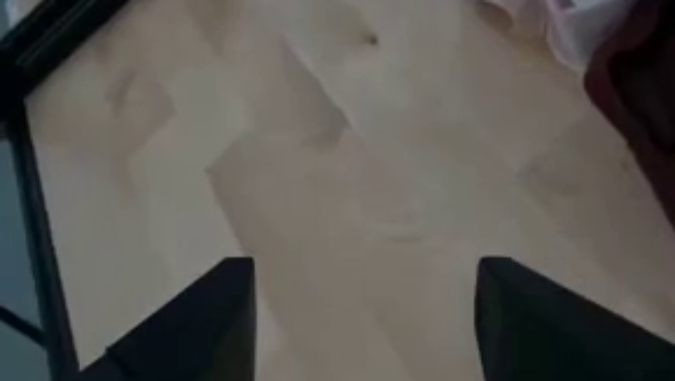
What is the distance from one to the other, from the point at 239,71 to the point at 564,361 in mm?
422

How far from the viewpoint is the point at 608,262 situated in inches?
11.75

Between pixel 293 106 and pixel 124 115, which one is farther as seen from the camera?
pixel 124 115

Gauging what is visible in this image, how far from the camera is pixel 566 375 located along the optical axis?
0.260 feet

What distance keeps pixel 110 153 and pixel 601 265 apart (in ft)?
1.12

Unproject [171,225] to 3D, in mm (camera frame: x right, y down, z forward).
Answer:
(-99, 21, 445)

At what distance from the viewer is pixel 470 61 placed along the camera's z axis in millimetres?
383

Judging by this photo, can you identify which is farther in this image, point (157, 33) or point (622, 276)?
point (157, 33)

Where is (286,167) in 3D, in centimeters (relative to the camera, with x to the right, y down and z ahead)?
(-2.9, -1.3, 41.6)

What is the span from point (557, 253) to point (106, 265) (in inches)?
10.81

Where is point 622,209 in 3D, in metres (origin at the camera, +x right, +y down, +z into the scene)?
(0.112, 0.007, 0.306)

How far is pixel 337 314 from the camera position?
0.35 metres

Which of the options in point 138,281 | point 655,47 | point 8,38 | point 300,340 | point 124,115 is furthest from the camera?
point 8,38

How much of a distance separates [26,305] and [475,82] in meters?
0.33

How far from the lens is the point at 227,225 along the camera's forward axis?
419 millimetres

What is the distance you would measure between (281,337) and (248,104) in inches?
6.31

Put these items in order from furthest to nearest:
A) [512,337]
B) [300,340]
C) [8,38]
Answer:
[8,38] > [300,340] > [512,337]

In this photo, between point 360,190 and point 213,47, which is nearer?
point 360,190

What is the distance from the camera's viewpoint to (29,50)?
24.67 inches

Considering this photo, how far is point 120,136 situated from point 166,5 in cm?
11.8

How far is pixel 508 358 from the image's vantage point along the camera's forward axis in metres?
0.10

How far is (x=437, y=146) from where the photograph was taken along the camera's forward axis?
368mm

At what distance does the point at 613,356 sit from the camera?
7.5 centimetres
